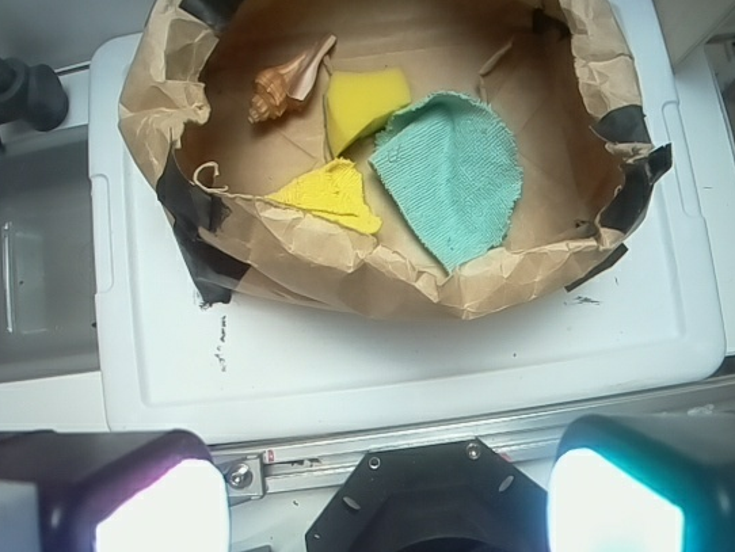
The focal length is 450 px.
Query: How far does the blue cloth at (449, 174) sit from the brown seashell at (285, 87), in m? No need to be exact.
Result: 0.12
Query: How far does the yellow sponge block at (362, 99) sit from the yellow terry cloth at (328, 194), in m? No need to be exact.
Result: 0.07
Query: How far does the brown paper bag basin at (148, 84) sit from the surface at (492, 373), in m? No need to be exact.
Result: 0.25
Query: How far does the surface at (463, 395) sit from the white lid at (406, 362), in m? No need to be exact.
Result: 0.04
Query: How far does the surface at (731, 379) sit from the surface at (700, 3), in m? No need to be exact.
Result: 0.24
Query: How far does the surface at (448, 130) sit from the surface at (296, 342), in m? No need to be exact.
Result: 0.17
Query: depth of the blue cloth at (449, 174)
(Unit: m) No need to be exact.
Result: 0.29
